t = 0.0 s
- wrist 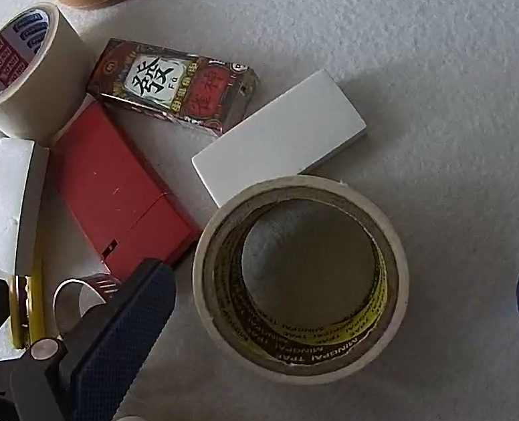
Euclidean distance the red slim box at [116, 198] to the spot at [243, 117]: 5.0 cm.
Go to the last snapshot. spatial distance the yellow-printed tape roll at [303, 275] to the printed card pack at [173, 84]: 7.5 cm.
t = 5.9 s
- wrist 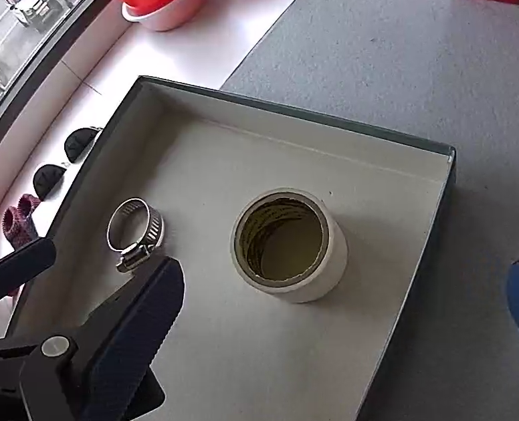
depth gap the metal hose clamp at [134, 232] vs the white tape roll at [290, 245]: 4.1 cm.
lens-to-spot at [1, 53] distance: 116.6 cm.
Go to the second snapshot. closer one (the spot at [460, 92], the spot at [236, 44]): The spot at [460, 92].
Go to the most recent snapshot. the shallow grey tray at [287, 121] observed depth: 20.7 cm.
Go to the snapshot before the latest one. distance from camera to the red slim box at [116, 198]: 13.1 cm.
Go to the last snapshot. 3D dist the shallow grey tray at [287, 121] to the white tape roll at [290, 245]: 6.2 cm.
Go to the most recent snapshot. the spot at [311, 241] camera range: 19.9 cm.
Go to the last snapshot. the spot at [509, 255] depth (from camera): 16.3 cm.
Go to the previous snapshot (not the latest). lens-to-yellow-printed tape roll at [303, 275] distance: 12.1 cm.
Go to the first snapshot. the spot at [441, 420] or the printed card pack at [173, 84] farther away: The printed card pack at [173, 84].
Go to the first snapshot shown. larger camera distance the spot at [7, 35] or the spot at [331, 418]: The spot at [7, 35].
